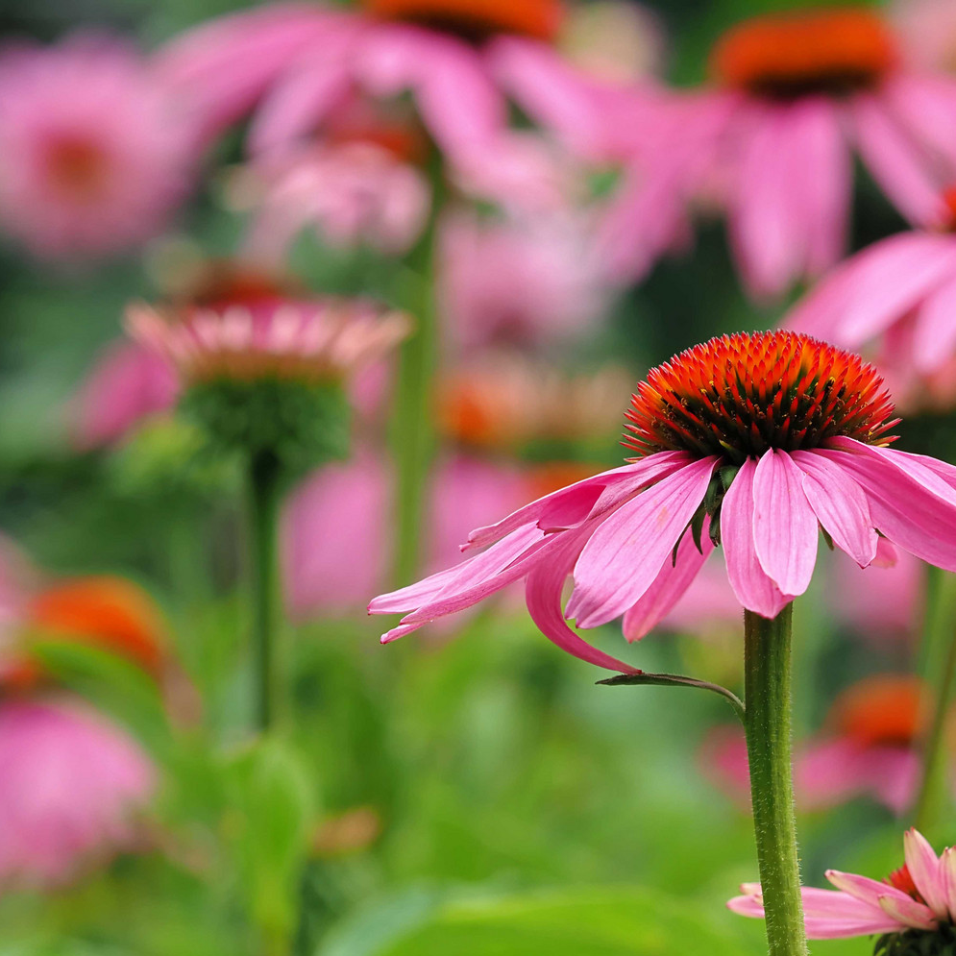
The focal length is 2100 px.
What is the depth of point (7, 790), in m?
0.551
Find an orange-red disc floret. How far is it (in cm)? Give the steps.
Location: (758, 398)
Edge pixels: (628, 408), (886, 389)
Size in pixels = sqrt((886 - 628)^2 + (408 - 389)^2) = 259 px
Real size ≈ 3.3 cm
Distance = focal length * real size / size in pixels = 2100 * 3.3 / 259 = 26.8 cm
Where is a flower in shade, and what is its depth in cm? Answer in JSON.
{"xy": [751, 503], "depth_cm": 25.0}
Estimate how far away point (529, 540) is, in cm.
26.0
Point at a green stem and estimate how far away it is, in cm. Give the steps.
Location: (416, 399)
Edge pixels: (400, 585), (437, 158)
Size in pixels = sqrt((437 - 400)^2 + (585 - 158)^2) = 429 px
Real size ≈ 10.0 cm
Distance = focal length * real size / size in pixels = 2100 * 10.0 / 429 = 49.0 cm
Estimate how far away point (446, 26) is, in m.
0.505
